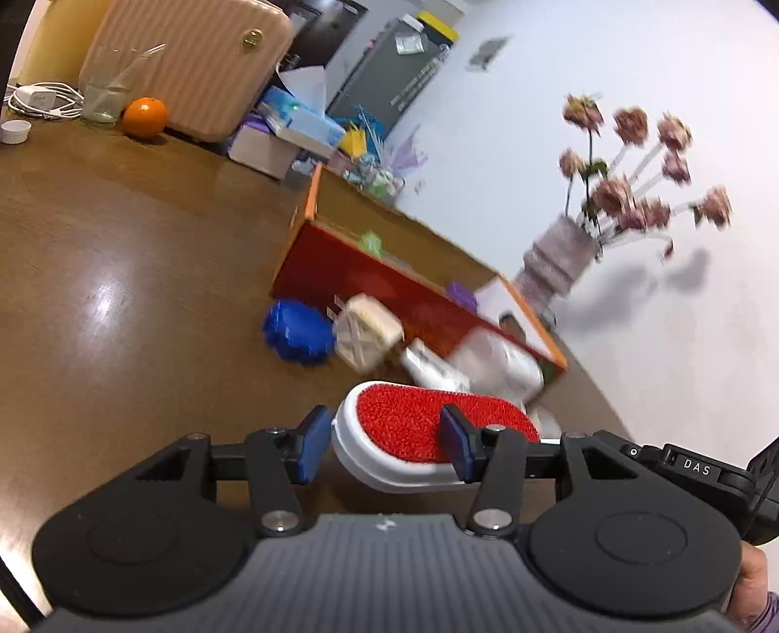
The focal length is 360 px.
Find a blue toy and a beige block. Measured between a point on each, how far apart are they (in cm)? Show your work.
Blue toy: pixel (297, 331), depth ≈ 23.3 cm
Beige block: pixel (368, 336), depth ≈ 25.7 cm
Difference across the image ≈ 4.5 cm
Depth difference = 25.7 - 23.3 = 2.4 cm
Distance = √(difference across the image² + depth difference²) = √(4.5² + 2.4²) = 5.1 cm
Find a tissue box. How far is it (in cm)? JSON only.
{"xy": [302, 120], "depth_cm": 43.3}
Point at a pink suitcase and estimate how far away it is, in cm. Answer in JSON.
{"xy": [195, 64], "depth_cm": 34.7}
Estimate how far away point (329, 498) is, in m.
0.17
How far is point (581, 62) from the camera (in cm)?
108.7
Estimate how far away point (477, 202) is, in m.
1.44
